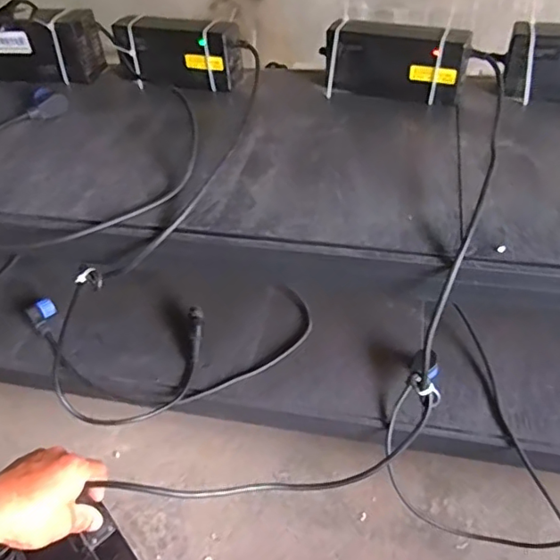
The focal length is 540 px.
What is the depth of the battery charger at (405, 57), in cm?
69.0
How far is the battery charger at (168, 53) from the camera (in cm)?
75.8
